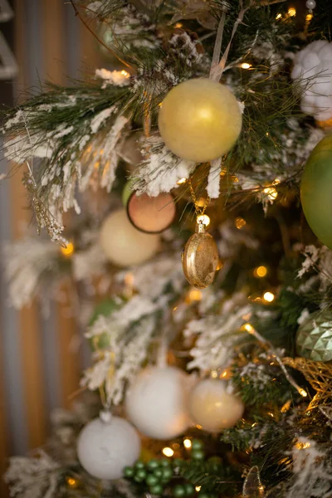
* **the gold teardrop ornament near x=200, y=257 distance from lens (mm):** 671
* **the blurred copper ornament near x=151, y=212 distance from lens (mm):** 739
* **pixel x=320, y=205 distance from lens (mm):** 620
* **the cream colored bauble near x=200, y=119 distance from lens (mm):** 598
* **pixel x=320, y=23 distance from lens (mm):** 721
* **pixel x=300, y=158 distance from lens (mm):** 718
